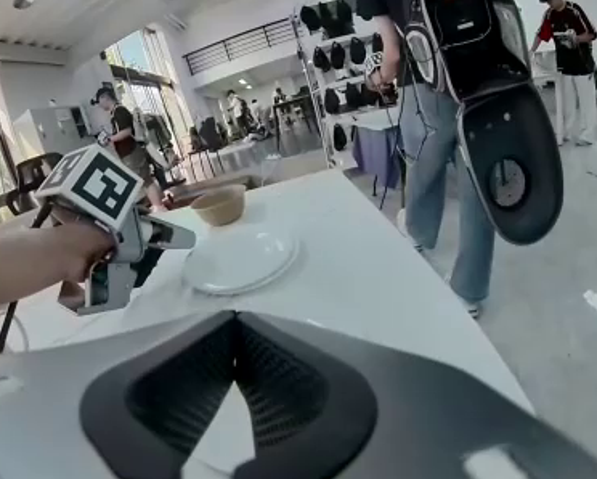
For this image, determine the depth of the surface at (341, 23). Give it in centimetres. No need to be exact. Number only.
182
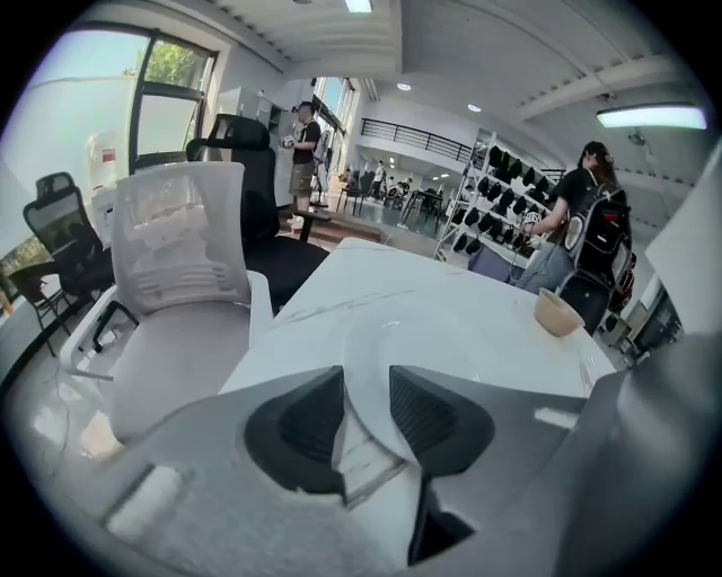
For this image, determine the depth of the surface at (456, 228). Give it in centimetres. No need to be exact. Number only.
216
